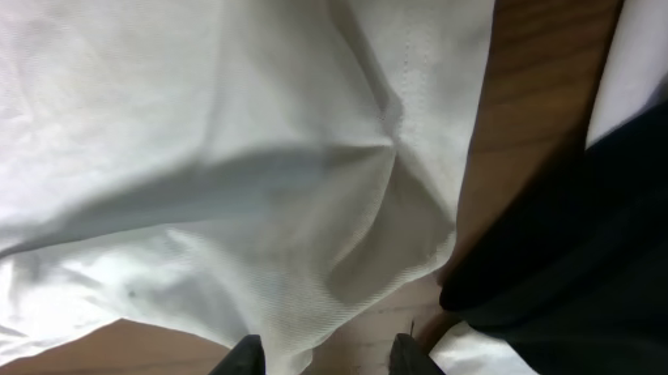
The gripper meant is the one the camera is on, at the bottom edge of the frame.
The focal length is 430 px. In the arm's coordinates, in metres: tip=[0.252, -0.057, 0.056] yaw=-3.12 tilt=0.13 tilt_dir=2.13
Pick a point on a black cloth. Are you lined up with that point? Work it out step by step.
Black cloth: at (595, 280)
Going straight down, the gripper lands at: (317, 216)
Gap right in the image ≈ 0.093 m
Gap up in the image ≈ -0.014 m
Image right, in the arm's axes = (cos(yaw), sin(yaw)) = (cos(-3.12), sin(-3.12)) = (-1.000, -0.022)
Image up, in the arm's axes = (-sin(yaw), cos(yaw)) = (0.022, -1.000)
Move = gap right × image right + gap up × image up = 0.093 × (-1.000, -0.022) + (-0.014) × (0.022, -1.000) = (-0.093, 0.012) m
Goal = tip + move = (0.252, -0.057) + (-0.093, 0.012) = (0.159, -0.045) m
Distance to move = √((-0.093)² + 0.012²) = 0.094 m
Lined up (within 0.02 m)? 0.094 ≥ 0.02, so no
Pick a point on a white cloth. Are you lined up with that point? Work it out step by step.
White cloth: at (191, 136)
Going straight down, the gripper lands at: (317, 216)
Gap right in the image ≈ -0.040 m
Gap up in the image ≈ 0.029 m
Image right, in the arm's axes = (cos(yaw), sin(yaw)) = (cos(-3.12), sin(-3.12)) = (-1.000, -0.022)
Image up, in the arm's axes = (-sin(yaw), cos(yaw)) = (0.022, -1.000)
Move = gap right × image right + gap up × image up = -0.040 × (-1.000, -0.022) + 0.029 × (0.022, -1.000) = (0.041, -0.028) m
Goal = tip + move = (0.252, -0.057) + (0.041, -0.028) = (0.293, -0.085) m
Distance to move = √(0.041² + (-0.028)²) = 0.050 m
Lined up (within 0.02 m)? 0.050 ≥ 0.02, so no
